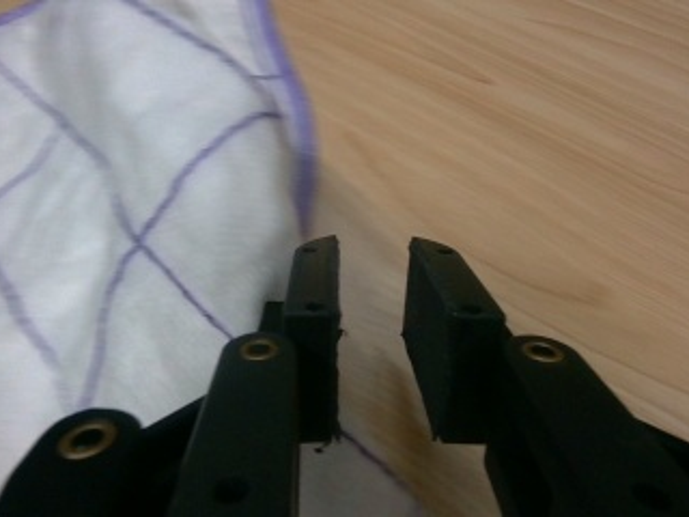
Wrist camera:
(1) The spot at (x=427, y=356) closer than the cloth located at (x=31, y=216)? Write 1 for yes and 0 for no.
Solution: 1
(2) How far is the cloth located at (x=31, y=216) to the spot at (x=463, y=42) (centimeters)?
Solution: Somewhere around 17.9 centimeters.
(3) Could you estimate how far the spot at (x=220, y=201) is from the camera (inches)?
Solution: 4.2 inches from the camera.
